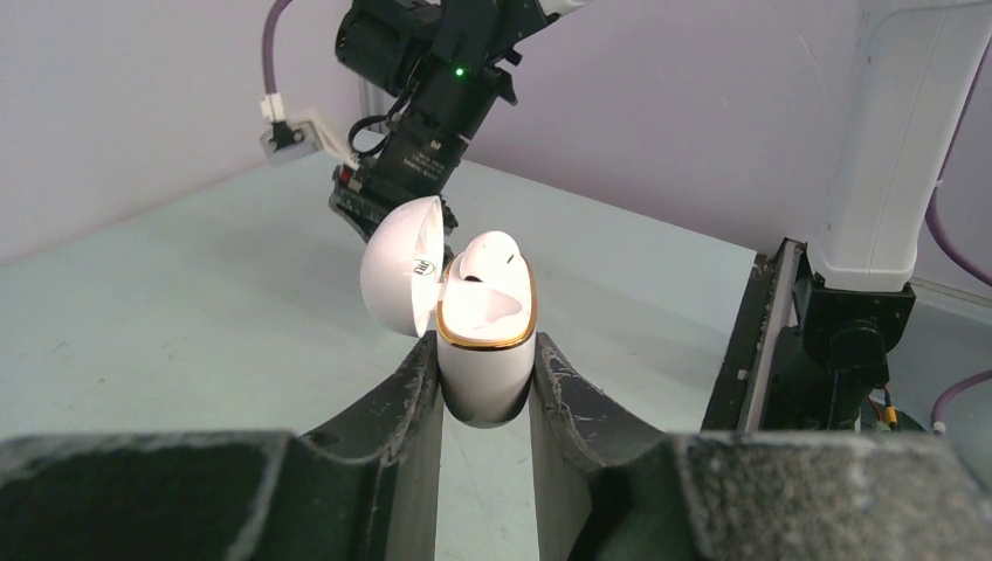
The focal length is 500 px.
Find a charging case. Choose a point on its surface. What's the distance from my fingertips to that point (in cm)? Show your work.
Where the fingertips would meet: pixel (491, 341), depth ~ 14.9 cm
Charging case: pixel (483, 309), depth ~ 11.4 cm
Ahead = object depth - fingertip depth = 11.4 - 14.9 = -3.5 cm
Right of the fingertips ~ -0.1 cm
Down from the fingertips ~ -1.1 cm
Straight-line distance = sqrt(ahead**2 + right**2 + down**2) = sqrt((-3.5)**2 + (-0.1)**2 + (-1.1)**2) = 3.7 cm
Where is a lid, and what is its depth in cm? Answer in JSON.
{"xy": [404, 250], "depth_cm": 10.6}
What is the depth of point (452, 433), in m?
0.409
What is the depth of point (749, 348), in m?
0.521
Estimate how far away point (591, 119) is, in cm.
74.0
